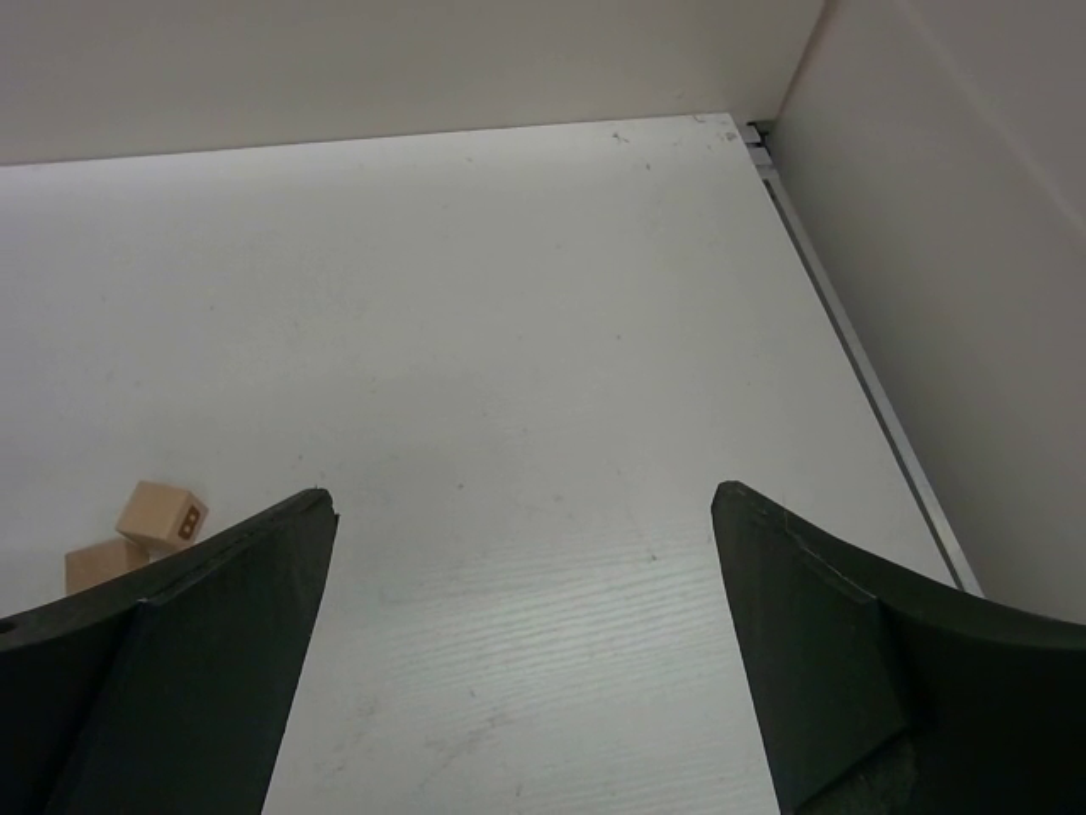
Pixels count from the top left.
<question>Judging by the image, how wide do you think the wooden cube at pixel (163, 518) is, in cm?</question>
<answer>Around 3.9 cm</answer>
